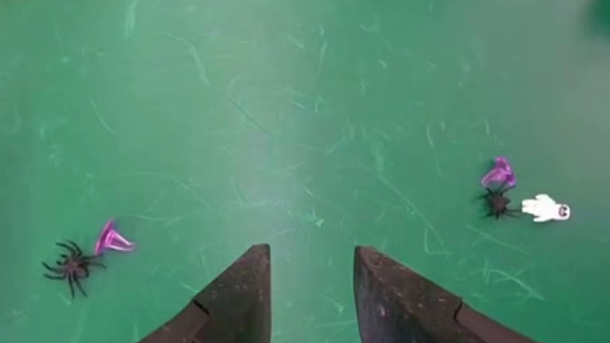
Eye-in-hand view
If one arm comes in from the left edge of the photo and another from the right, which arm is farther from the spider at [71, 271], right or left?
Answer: Right
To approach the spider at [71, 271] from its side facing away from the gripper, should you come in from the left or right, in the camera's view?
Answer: Left
